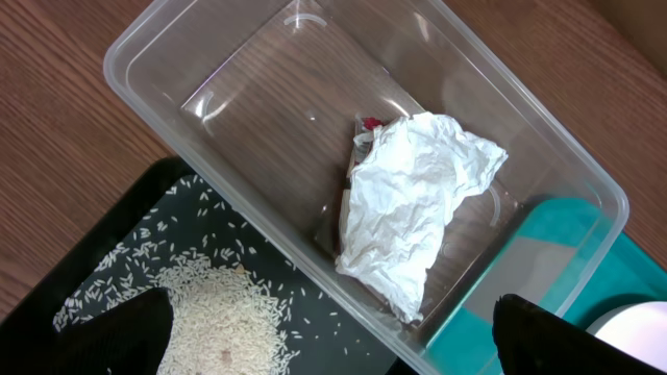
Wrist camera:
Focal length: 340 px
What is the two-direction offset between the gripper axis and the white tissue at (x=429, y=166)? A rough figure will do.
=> 8 cm right / 3 cm down.
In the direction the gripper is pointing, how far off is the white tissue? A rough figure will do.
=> About 18 cm.
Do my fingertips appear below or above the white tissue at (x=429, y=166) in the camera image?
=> Below.
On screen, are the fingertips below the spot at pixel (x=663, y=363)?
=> No.
